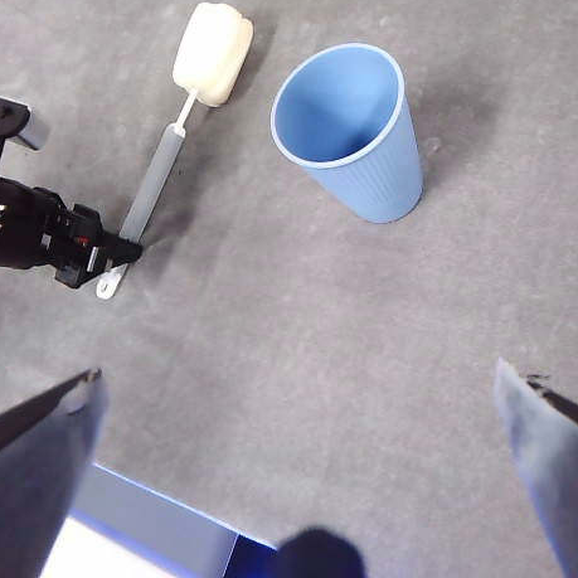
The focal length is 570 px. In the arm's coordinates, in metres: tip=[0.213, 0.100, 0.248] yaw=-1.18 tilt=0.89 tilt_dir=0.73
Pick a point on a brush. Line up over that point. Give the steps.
Brush: pixel (159, 183)
Where the gripper would land: (455, 485)
Error right in the image ~ -0.228 m
Error up in the image ~ 0.254 m
Image right, in the arm's axes = (cos(yaw), sin(yaw)) = (cos(-1.18), sin(-1.18)) = (0.381, -0.925)
Image up, in the arm's axes = (-sin(yaw), cos(yaw)) = (0.925, 0.381)
Move = error right * image right + error up * image up = -0.228 * (0.381, -0.925) + 0.254 * (0.925, 0.381) = (0.148, 0.308) m
Target = tip + move = (0.213, 0.100) + (0.148, 0.308) = (0.361, 0.408) m
Length of the move = sqrt(0.148**2 + 0.308**2) = 0.342 m
Lined up before the move (within 0.02 m)? 0.342 >= 0.02, so no
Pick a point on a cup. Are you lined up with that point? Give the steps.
Cup: pixel (350, 132)
Where the gripper would land: (455, 485)
Error right in the image ~ -0.043 m
Error up in the image ~ 0.234 m
Image right, in the arm's axes = (cos(yaw), sin(yaw)) = (cos(-1.18), sin(-1.18)) = (0.381, -0.925)
Image up, in the arm's axes = (-sin(yaw), cos(yaw)) = (0.925, 0.381)
Move = error right * image right + error up * image up = -0.043 * (0.381, -0.925) + 0.234 * (0.925, 0.381) = (0.200, 0.129) m
Target = tip + move = (0.213, 0.100) + (0.200, 0.129) = (0.413, 0.229) m
Length of the move = sqrt(0.200**2 + 0.129**2) = 0.238 m
Lined up (within 0.02 m)? 0.238 >= 0.02, so no
